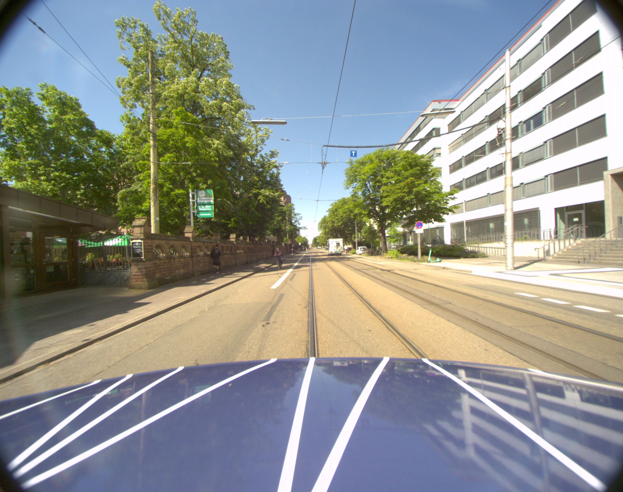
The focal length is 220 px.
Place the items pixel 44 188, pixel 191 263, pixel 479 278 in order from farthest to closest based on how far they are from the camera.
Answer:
pixel 44 188 → pixel 191 263 → pixel 479 278

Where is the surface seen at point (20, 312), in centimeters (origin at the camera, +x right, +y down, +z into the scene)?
(-786, 173, 588)

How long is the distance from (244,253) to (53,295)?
1401 centimetres

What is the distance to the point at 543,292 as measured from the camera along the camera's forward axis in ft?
23.0

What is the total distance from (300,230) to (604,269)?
68.2 metres

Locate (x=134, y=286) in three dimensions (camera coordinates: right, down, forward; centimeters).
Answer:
(-691, 149, 847)

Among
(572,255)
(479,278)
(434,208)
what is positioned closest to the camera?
(479,278)

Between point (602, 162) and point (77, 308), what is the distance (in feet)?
100

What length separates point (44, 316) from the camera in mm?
5719

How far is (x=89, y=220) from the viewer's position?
25.8ft

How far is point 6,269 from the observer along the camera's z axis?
5751 mm

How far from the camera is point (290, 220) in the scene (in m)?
71.2

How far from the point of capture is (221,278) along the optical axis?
12786mm

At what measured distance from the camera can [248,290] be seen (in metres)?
9.30

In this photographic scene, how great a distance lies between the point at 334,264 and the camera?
20.2 m

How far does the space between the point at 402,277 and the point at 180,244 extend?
37.3ft

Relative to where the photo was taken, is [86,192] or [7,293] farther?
[86,192]

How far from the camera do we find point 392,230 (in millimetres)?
48023

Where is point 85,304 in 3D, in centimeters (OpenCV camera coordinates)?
(-710, 176, 683)

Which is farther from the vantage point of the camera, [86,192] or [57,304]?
[86,192]

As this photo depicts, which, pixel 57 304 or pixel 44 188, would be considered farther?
pixel 44 188

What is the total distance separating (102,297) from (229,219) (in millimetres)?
25333

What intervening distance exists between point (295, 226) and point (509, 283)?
61.6 meters
